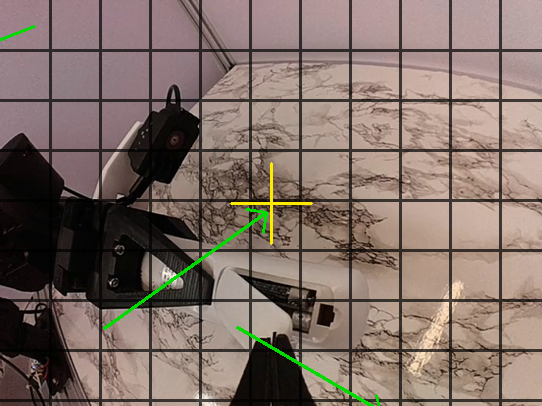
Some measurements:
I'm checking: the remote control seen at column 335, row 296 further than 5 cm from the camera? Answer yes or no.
yes
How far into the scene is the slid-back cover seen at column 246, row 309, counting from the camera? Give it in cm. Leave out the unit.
13.1
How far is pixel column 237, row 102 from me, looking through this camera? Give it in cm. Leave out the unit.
56.6
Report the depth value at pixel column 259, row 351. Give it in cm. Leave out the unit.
8.0
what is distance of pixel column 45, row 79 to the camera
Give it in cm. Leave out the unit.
44.6
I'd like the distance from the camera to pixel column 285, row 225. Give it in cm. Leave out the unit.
33.9
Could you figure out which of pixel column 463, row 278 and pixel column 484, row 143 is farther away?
pixel column 484, row 143
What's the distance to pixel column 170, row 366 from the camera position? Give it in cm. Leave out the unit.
29.2
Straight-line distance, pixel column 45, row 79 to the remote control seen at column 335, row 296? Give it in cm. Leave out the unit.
65.0
